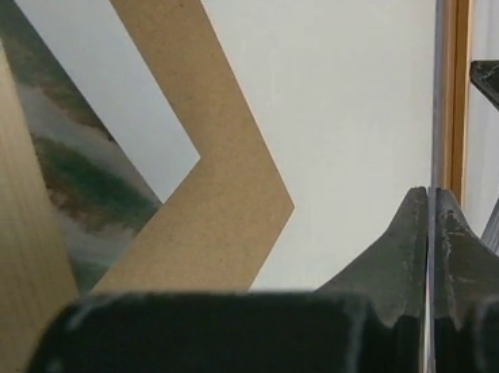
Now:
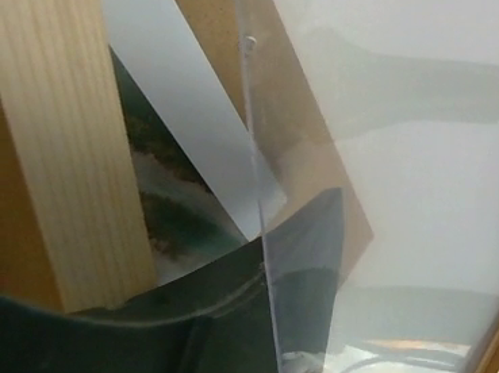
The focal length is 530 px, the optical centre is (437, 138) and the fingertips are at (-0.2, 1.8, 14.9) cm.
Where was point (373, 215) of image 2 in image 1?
[292, 185]
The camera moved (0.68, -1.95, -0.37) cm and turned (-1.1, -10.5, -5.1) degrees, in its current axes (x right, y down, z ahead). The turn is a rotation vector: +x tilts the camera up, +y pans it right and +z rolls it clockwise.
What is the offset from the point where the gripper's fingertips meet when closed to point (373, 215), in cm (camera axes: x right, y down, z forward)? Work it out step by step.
Match in image 1: (292, 185)
Lens distortion: small
With the camera's turn undone = (292, 185) rotated by (1.1, 10.5, 5.1) degrees = (389, 165)
Parallax in y = 165 - 215 = -50 px
Pixels from centre = 165 - 138 = 27 px
Depth = (focal length · move down - pixels from centre · move ahead) / parallax = (530 · (-1.95) - 27 · (-0.37)) / (-50) = (-1033.5 - (-9.99)) / (-50) = -1023.51 / (-50) = 20.5 cm
Right of the camera = (x - centre x) · depth / focal length = (373 - 437) · 20.5 / 530 = -2.5 cm
Down from the camera = (y - centre y) · depth / focal length = (215 - 138) · 20.5 / 530 = 3.0 cm
Offset = (right, down, depth) - fingertips = (-2.5, 3.0, 20.5) - (-0.2, 1.8, 14.9) = (-2.3, 1.2, 5.6) cm
Between the fingers? no
